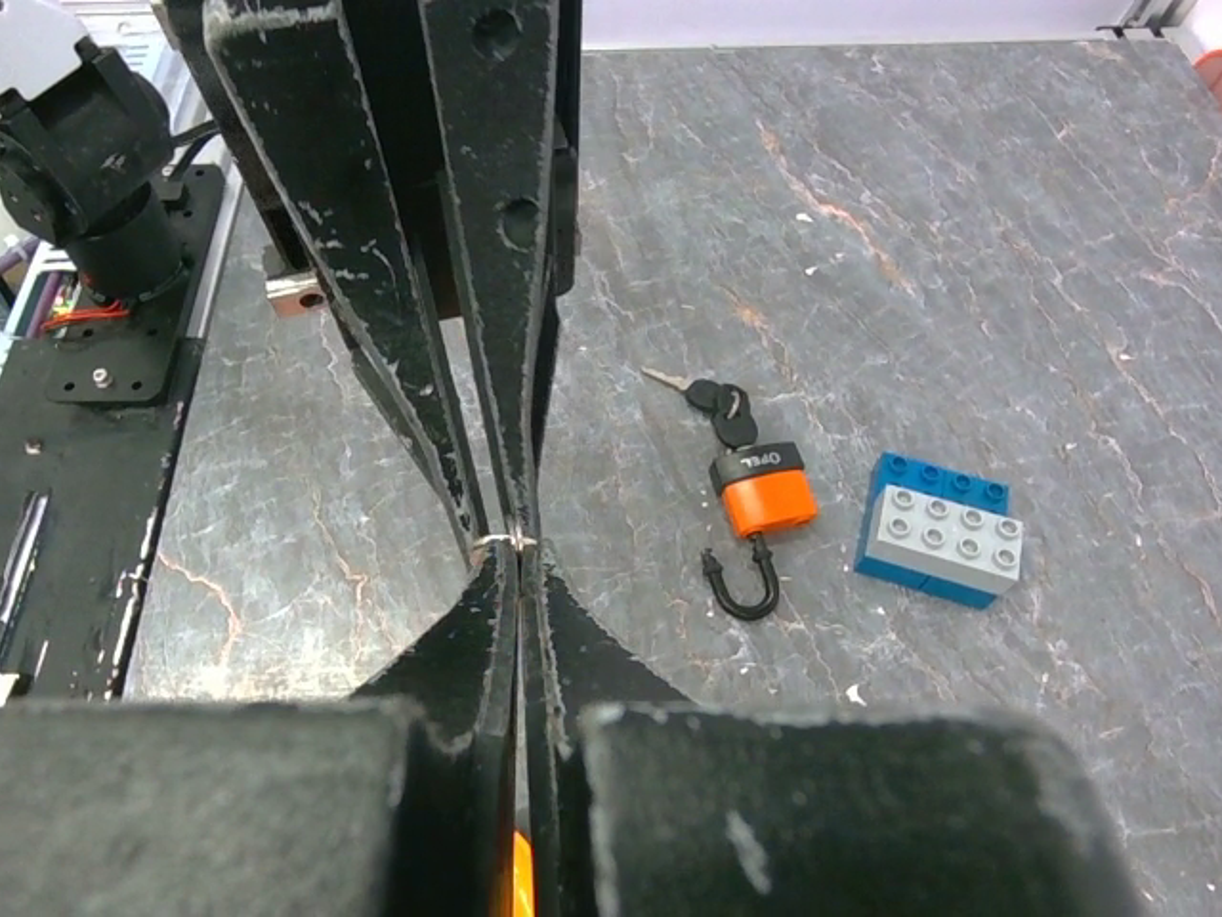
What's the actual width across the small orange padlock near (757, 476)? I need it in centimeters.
4 centimeters

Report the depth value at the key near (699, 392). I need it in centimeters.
47 centimeters

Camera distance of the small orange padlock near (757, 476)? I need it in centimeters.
42 centimeters

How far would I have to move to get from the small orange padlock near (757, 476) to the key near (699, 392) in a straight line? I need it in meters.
0.07 meters

